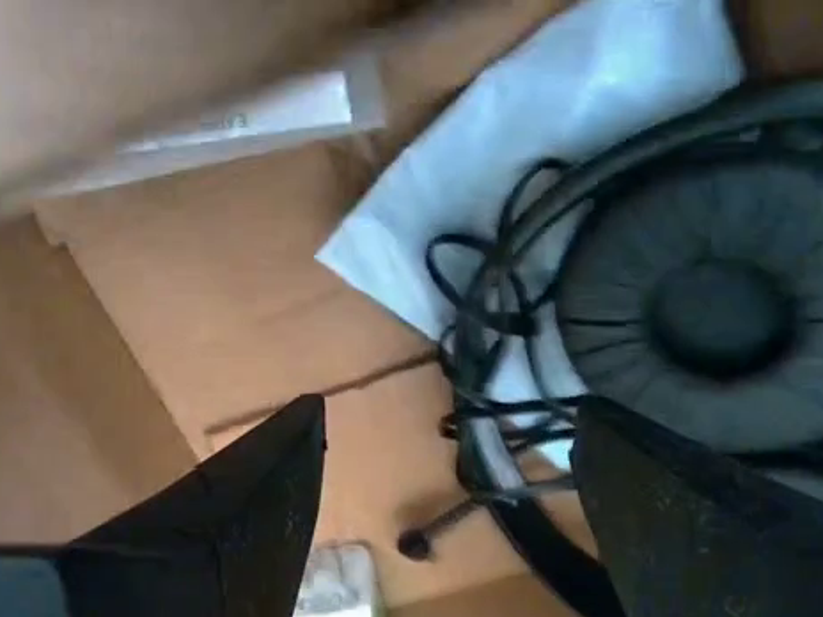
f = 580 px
The black headset @ [736, 320] lies to the gripper's right.
Along the gripper's pointing direction, the black headset @ [736, 320] lies ahead of the fingertips by 3 inches.
